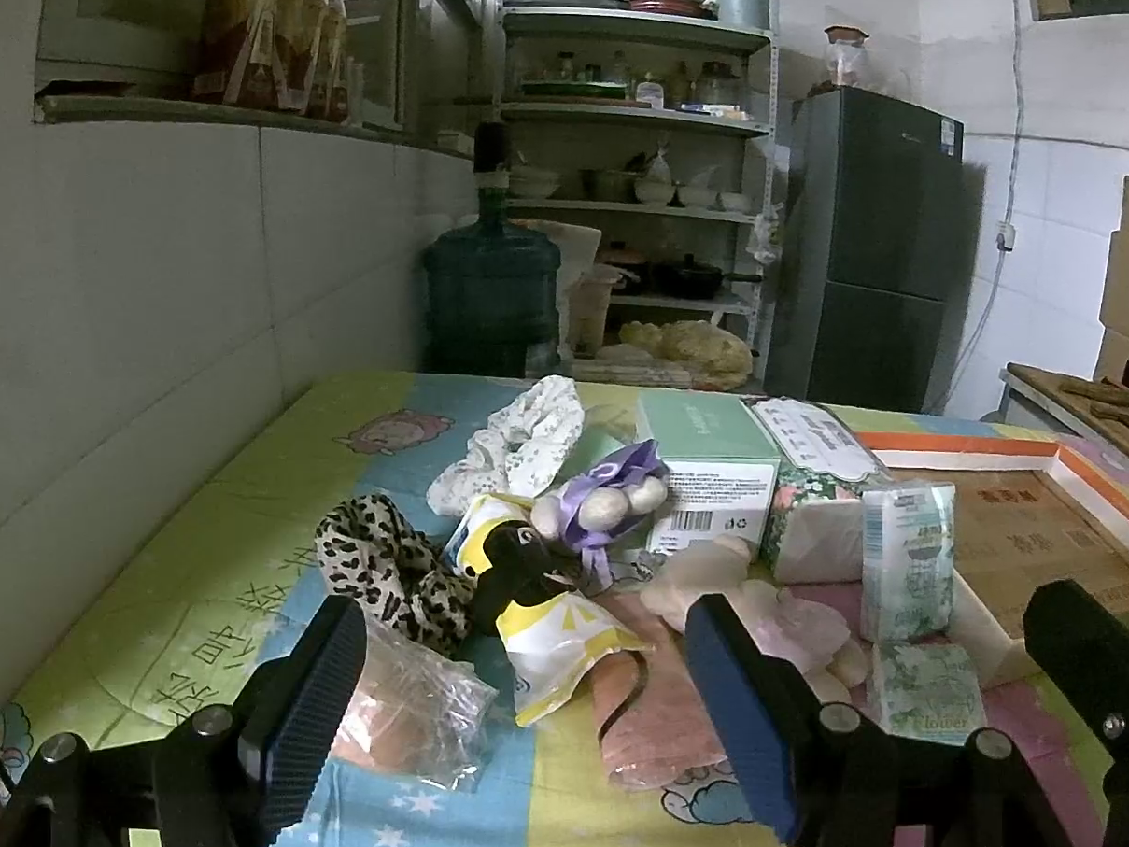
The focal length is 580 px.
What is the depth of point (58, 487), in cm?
22.2
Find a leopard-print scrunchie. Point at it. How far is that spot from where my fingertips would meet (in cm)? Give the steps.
Where the fingertips would meet: at (528, 601), depth ≈ 13.1 cm
Leopard-print scrunchie: at (375, 557), depth ≈ 23.0 cm
Ahead = object depth - fingertip depth = 23.0 - 13.1 = 9.9 cm
Right of the fingertips ≈ -6.4 cm
Down from the fingertips ≈ 0.9 cm
Total distance = sqrt(ahead^2 + right^2 + down^2) = sqrt(9.9^2 + (-6.4)^2 + 0.9^2) = 11.8 cm
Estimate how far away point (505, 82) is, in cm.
189.2
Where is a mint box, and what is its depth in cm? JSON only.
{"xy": [718, 455], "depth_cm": 27.3}
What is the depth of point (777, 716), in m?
0.074
